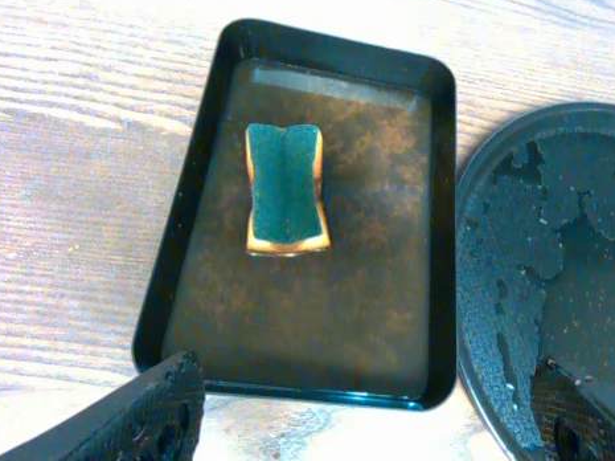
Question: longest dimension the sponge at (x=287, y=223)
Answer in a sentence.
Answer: It's about 91 millimetres long.

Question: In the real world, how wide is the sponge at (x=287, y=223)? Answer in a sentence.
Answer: It's about 46 millimetres across.

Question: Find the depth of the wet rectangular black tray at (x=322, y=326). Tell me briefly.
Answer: 291 millimetres or so.

